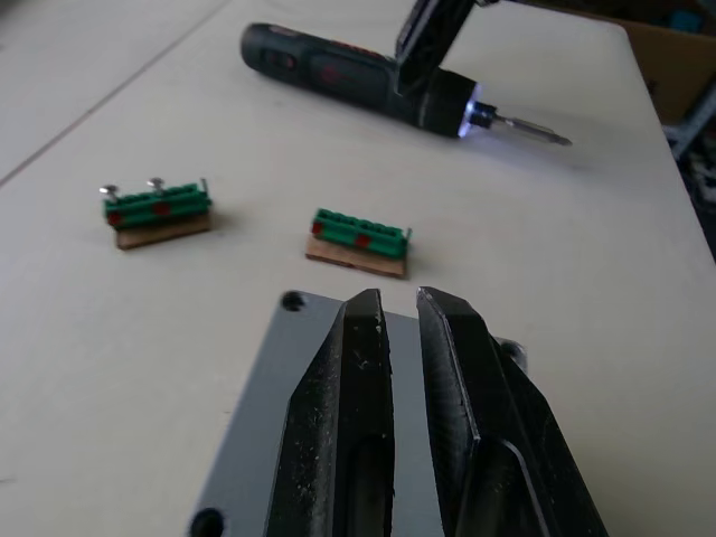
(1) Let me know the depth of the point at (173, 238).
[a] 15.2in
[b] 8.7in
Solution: [b]
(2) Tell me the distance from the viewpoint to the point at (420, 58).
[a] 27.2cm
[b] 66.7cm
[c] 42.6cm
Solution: [a]
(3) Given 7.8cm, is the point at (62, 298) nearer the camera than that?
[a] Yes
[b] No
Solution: [b]
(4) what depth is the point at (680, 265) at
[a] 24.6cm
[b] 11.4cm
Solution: [a]
